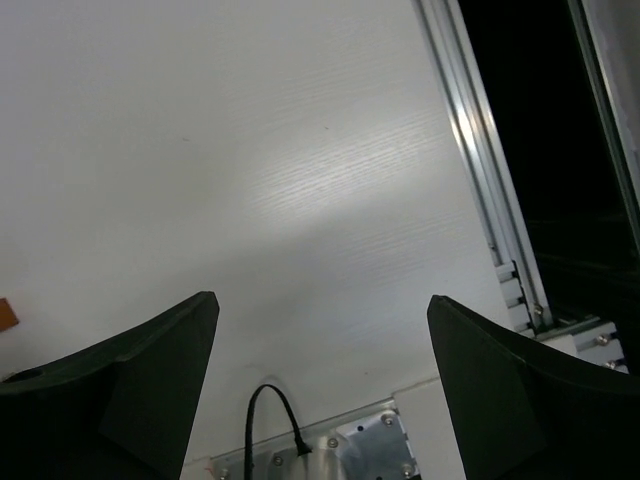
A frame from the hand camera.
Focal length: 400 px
<question>How far do you reckon point x=140, y=43 is from point x=172, y=169, in inches? Digits only.</question>
<answer>4.8</answer>
<question>Checking: how far is point x=175, y=464 from my camera right now, in inches? Digits only.</question>
<answer>4.2</answer>
<question>Tell me how far into the scene point x=289, y=402 sits, measured from the camera. In inches, please. Digits only.</question>
<answer>16.1</answer>
<question>Is point x=172, y=169 more than 20in from where the picture was taken?</question>
<answer>no</answer>
<question>Quick one: depth of point x=478, y=371, in inches? Digits only.</question>
<answer>3.9</answer>
<question>Give the 3D distance separating point x=566, y=447 and point x=175, y=464. In inches, please. Digits only.</question>
<answer>3.8</answer>
<question>i need the depth for point x=566, y=447
In inches, please. Digits only.</question>
<answer>2.5</answer>
